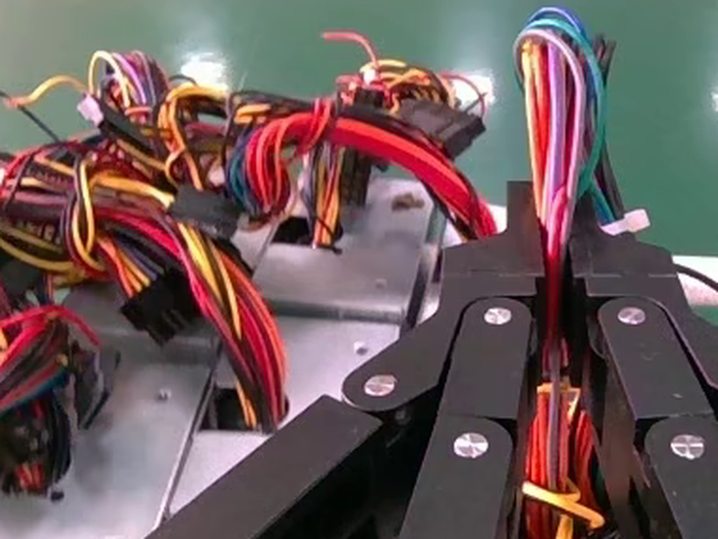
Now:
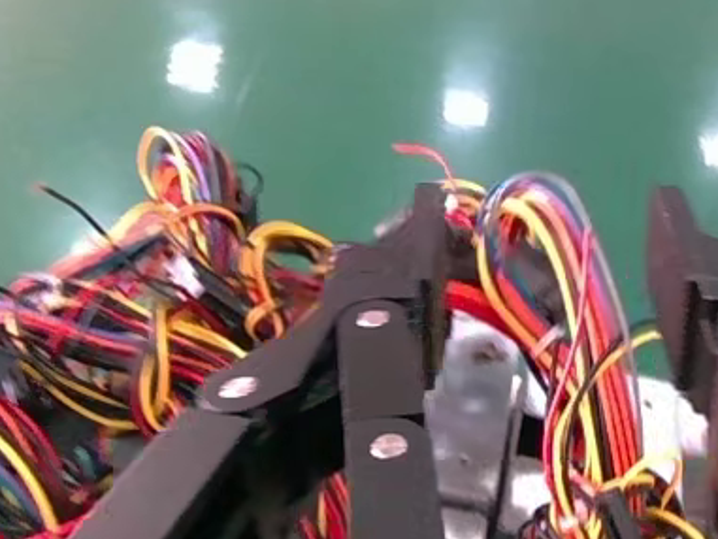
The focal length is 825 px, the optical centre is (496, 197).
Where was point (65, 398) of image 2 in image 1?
[9, 246]
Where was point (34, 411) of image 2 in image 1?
out of view
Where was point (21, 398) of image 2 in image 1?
out of view
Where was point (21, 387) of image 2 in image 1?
out of view
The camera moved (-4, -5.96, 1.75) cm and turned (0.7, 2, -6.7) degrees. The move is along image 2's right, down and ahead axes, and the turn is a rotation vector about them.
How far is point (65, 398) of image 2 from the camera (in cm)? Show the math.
Same point in image 1: (9, 246)
Lens distortion: small
Corrected for the turn = (9, 246) rotated by (-0.7, -2, 6.7) degrees = (-34, 197)
Parallax in y = 197 - 398 = -201 px
Pixels from centre = 197 - 197 = 0 px
Depth = (focal length × move down - pixels from centre × move ahead) / parallax = (825 × (-5.96) - 0 × 1.75) / (-201) = (-4917 - 0) / (-201) = -4917 / (-201) = 24.5 cm
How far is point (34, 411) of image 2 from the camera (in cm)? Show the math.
Same point in image 1: out of view, so can't triangulate
Depth by eye ≈ 23.4 cm
